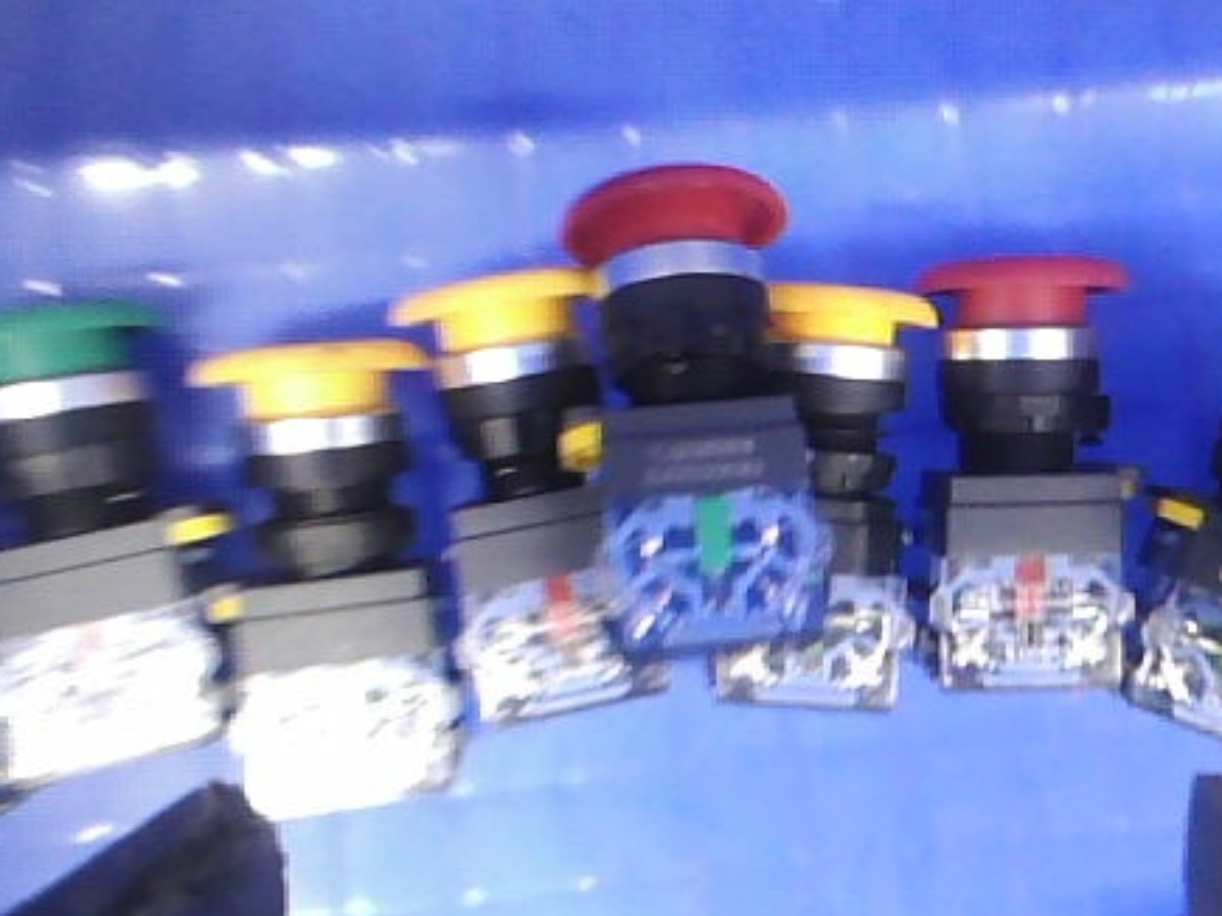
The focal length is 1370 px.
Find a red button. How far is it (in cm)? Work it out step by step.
Position in the image: (675, 220)
Edge pixels: (564, 224), (784, 198)
Apparent span = sqrt((784 - 564)**2 + (224 - 198)**2) = 222 px
Real span ~ 3.7 cm
Distance from the camera = focal length * real span / apparent span = 1370 * 3.7 / 222 = 22.8 cm
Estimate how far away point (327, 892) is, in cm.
26.5
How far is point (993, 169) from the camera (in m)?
0.274
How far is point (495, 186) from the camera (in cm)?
26.7
